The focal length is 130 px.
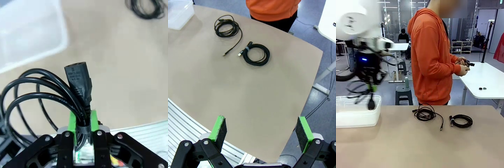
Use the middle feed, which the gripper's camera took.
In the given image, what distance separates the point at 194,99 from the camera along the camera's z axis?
530 mm

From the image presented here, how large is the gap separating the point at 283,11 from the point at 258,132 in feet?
2.103

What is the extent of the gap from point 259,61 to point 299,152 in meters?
1.221

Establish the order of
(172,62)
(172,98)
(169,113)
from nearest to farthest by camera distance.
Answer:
(172,98), (172,62), (169,113)

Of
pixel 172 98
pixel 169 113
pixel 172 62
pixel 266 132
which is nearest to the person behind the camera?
pixel 266 132

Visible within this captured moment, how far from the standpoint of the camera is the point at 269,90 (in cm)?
52.9

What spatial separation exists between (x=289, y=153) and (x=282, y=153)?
86 mm

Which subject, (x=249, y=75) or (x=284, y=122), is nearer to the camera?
(x=284, y=122)

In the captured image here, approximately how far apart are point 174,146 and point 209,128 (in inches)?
13.90

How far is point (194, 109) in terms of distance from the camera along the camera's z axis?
0.516 meters

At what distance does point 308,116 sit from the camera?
132.6cm

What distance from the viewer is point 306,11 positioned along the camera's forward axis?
1.852 metres

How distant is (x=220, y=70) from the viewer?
0.569 metres

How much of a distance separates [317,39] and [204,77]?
68.57 inches

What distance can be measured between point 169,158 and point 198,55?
65.0 centimetres

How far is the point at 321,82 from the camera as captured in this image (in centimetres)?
143.5

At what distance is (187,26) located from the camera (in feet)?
2.244

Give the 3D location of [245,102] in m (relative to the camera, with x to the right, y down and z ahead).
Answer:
(-0.025, 0.074, 0.518)

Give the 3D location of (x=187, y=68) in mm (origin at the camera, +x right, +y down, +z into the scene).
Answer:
(-326, -77, 581)

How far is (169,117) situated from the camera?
0.651m

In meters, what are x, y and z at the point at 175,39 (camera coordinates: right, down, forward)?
(-0.475, -0.274, 0.654)

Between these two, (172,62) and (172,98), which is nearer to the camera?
(172,98)

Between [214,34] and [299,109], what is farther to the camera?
[214,34]
